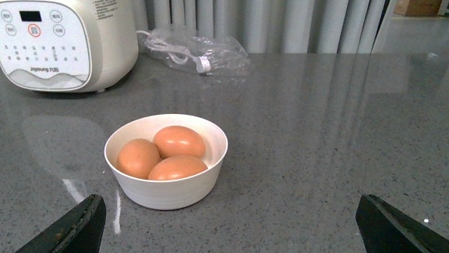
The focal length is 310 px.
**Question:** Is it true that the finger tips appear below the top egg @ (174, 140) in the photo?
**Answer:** Yes

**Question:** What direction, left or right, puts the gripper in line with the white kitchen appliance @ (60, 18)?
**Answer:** Left

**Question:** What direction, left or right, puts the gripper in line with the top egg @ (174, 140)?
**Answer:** Left

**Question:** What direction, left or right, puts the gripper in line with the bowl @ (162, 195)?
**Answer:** Left

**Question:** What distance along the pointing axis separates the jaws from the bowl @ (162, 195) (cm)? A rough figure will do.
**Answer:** 12 centimeters

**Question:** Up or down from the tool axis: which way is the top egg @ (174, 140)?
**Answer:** Down

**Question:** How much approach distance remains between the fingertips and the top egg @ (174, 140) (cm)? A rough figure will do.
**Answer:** 19 centimeters

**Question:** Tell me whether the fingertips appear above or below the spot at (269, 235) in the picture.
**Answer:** Above

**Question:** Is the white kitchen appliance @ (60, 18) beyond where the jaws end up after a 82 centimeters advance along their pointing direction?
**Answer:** No

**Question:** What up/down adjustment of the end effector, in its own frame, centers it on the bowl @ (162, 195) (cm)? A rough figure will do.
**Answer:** Down by 11 centimeters

